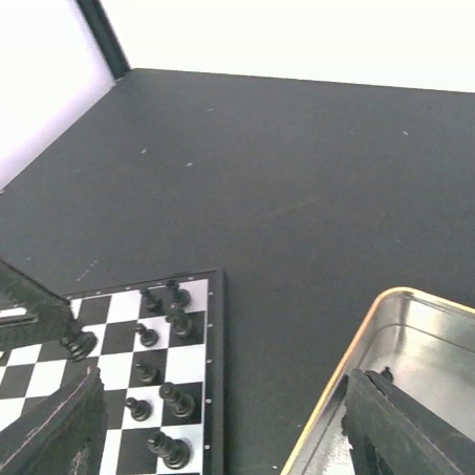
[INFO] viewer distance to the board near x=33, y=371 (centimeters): 36.2
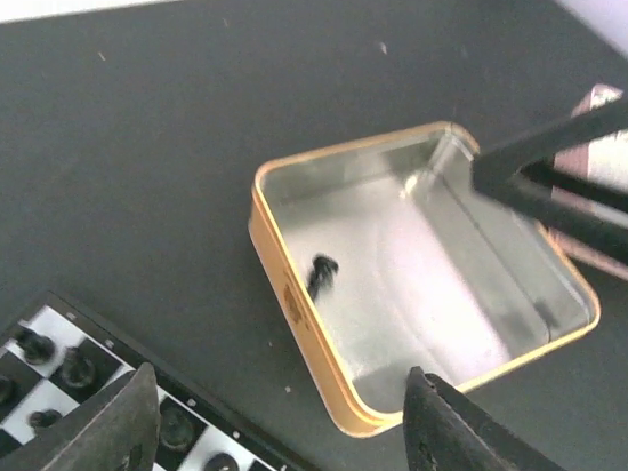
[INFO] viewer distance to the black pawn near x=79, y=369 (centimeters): 26.0
